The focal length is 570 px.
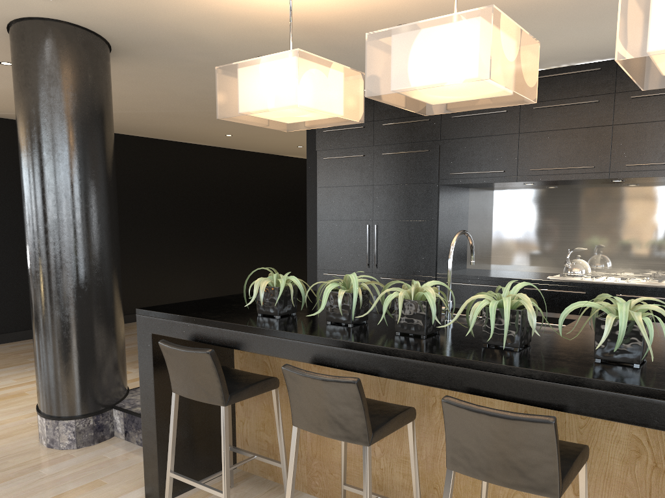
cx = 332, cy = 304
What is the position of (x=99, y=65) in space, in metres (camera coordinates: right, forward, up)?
(-1.54, 3.80, 1.58)

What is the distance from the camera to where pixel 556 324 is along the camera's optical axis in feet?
9.07

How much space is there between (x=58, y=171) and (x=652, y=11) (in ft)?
10.7

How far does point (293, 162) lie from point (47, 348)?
26.6 feet

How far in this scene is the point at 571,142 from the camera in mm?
4548

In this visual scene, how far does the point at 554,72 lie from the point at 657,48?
309cm

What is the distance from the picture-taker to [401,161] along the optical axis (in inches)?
215

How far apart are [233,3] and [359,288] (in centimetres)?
189

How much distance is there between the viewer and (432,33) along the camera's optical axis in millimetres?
2189

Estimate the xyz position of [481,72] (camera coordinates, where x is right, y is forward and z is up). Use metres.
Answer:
(0.54, 2.09, 0.85)

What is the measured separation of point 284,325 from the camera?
2540 mm

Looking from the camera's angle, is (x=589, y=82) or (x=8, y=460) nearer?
(x=8, y=460)

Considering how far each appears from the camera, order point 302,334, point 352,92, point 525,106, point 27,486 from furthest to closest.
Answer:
point 525,106
point 27,486
point 352,92
point 302,334

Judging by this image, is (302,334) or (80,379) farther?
(80,379)

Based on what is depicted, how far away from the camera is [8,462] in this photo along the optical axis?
144 inches

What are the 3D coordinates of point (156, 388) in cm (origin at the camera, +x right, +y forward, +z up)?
(-93, 302, -45)

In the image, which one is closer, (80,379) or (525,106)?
(80,379)

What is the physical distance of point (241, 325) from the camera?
2.56 m

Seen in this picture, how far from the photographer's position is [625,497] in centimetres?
224

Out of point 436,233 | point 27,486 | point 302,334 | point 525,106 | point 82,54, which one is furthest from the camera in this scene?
point 436,233

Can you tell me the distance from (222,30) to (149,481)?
2.80m

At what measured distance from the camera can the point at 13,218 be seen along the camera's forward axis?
7081 millimetres

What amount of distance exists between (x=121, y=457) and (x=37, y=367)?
85cm
